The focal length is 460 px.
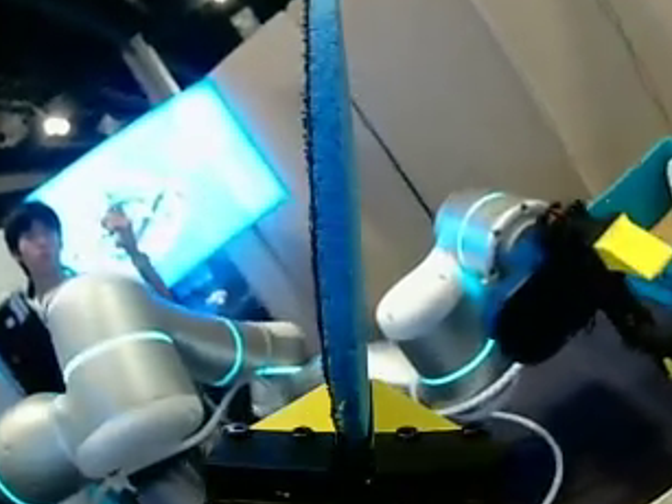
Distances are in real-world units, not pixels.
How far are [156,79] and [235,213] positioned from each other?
13.287 feet

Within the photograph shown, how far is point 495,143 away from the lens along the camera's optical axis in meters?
1.880

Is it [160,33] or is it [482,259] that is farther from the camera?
[160,33]

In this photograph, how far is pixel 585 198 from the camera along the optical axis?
1.883 metres

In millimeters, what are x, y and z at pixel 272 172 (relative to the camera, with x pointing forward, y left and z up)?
(2002, 282, 350)

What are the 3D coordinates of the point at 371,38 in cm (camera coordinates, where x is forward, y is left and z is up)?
(181.5, -14.5, 90.9)

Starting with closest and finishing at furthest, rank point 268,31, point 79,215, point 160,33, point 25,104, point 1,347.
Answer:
point 79,215
point 268,31
point 1,347
point 25,104
point 160,33

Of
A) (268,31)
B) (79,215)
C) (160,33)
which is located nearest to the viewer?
(79,215)

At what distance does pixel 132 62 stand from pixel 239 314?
4257 mm

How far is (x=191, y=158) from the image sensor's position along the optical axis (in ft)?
6.054

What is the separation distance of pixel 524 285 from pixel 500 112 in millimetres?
1737

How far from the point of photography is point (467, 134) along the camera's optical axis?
1889 mm

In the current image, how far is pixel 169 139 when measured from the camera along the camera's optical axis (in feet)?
5.929

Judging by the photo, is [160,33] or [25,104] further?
[160,33]

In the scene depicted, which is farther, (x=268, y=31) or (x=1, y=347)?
(x=1, y=347)

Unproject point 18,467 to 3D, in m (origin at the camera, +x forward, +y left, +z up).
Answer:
(0.371, 0.343, -0.240)

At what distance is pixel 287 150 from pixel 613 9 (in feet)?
5.989

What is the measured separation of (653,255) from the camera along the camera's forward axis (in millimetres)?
193

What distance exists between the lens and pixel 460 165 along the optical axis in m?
1.941

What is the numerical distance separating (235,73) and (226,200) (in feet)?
1.974

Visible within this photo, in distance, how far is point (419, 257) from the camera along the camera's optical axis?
6.934 ft

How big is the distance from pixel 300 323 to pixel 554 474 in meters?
1.867

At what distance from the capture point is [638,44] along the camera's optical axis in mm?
1832
